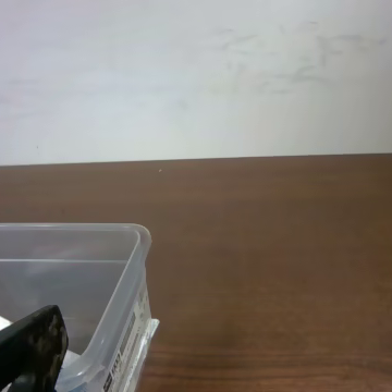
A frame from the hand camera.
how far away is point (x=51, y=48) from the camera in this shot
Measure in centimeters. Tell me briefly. The camera is separated from point (x=51, y=48) by 56.8 cm.
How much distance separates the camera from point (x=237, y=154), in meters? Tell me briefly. The distance between the lens and point (x=237, y=154) is 0.623 m.
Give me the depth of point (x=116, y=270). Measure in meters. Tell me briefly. Along the camera's viewing axis, point (x=116, y=270) is 0.302 m out.
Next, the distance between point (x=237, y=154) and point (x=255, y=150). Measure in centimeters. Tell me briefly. The distance from point (x=237, y=154) to point (x=255, y=150) is 3.4 cm.
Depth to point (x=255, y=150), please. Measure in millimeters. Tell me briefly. From the viewpoint of this photo, point (x=255, y=150) is 615 mm away.
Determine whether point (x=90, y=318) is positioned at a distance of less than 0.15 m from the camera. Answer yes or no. No
